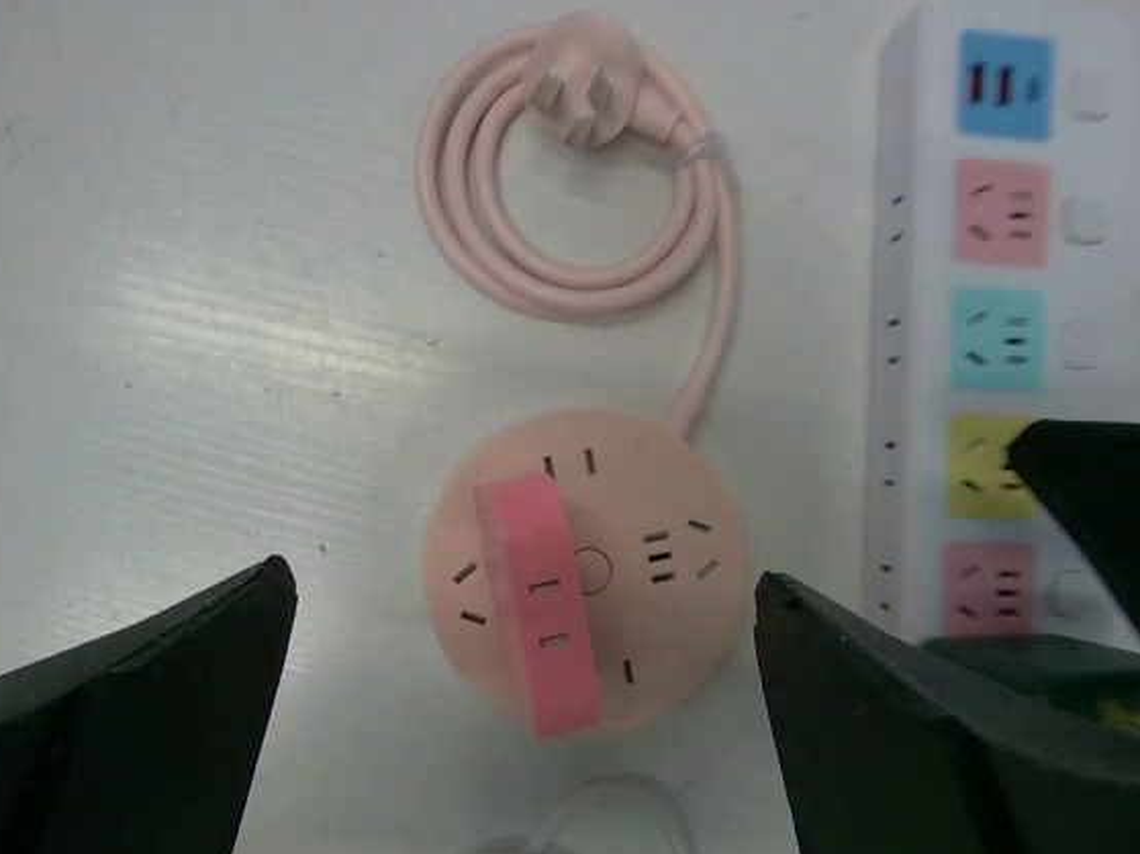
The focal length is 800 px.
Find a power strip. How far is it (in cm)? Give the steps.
Location: (1010, 103)
Edges: (873, 316), (1128, 324)
Span in pixels = √((1128 - 873)² + (324 - 316)²) = 255 px
Actual span ≈ 8.4 cm
Depth = focal length × actual span / span in pixels = 800 × 8.4 / 255 = 26.4 cm
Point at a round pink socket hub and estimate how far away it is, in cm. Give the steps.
Location: (601, 505)
Edges: (425, 588), (746, 554)
Span in pixels = √((746 - 425)² + (588 - 554)²) = 323 px
Actual span ≈ 10.1 cm
Depth = focal length × actual span / span in pixels = 800 × 10.1 / 323 = 25.0 cm
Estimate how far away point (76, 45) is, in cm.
25.0
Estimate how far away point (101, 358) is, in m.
0.252
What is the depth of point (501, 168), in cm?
26.9
